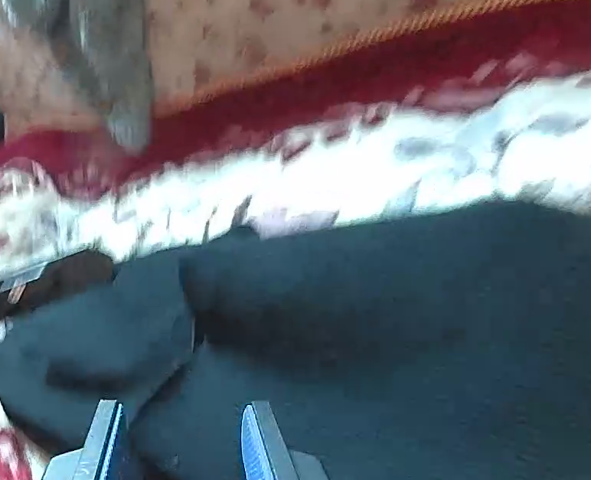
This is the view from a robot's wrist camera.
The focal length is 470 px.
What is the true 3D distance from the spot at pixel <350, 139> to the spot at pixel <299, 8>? ~16.5 centimetres
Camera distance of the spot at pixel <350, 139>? ~32.8 centimetres
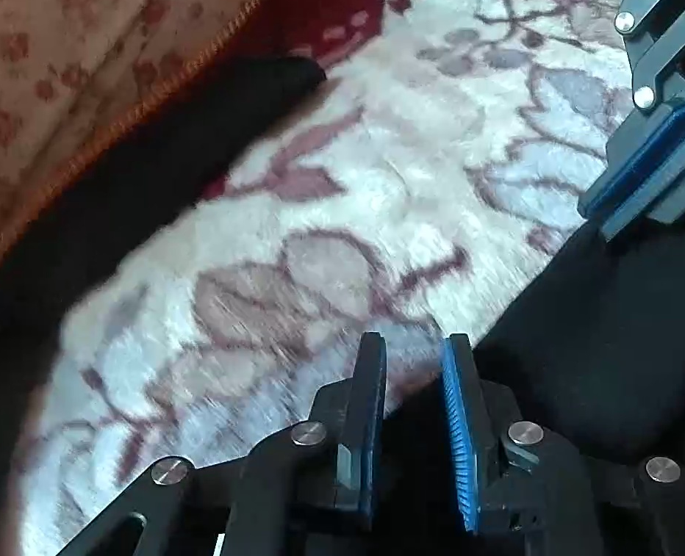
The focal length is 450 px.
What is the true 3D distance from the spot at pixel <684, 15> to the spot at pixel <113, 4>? ~37.0 centimetres
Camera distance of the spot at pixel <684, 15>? ~9.7 centimetres
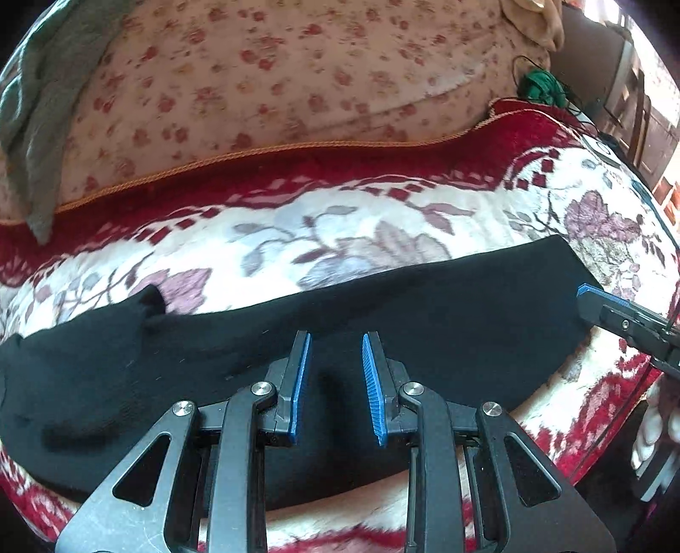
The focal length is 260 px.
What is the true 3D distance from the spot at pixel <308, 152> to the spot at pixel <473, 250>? ~25.5 centimetres
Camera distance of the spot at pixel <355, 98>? ~32.2 centimetres
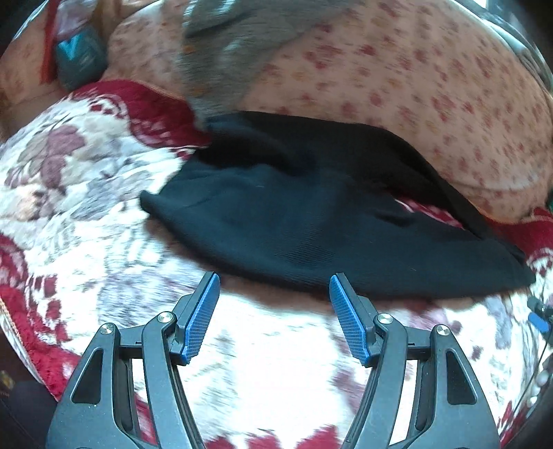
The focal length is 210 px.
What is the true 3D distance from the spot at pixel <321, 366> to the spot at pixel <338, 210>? ~13.9 centimetres
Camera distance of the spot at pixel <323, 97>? ~31.5 centimetres
